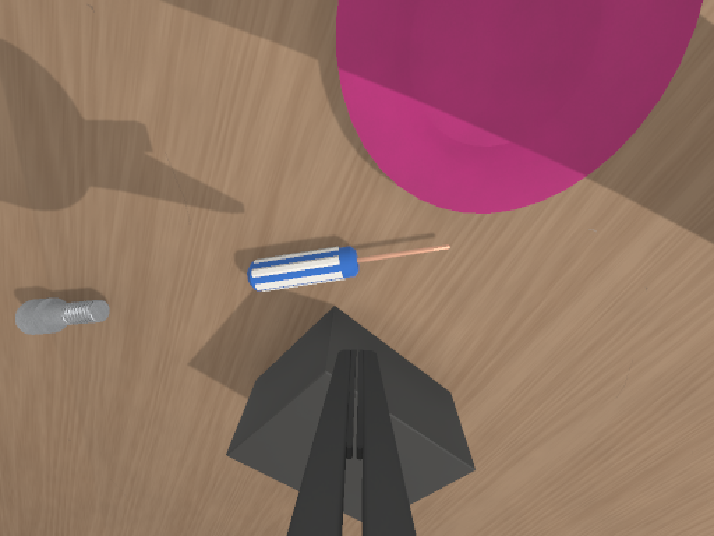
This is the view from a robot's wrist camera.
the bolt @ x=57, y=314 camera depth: 0.205 metres.
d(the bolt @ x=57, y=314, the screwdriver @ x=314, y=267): 0.181 metres.
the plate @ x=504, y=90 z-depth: 0.155 metres.
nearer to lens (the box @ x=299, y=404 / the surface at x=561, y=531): The box @ x=299, y=404.
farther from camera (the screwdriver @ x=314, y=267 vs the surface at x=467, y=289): The surface at x=467, y=289.
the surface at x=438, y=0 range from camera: 0.140 metres.
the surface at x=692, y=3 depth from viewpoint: 0.131 metres.
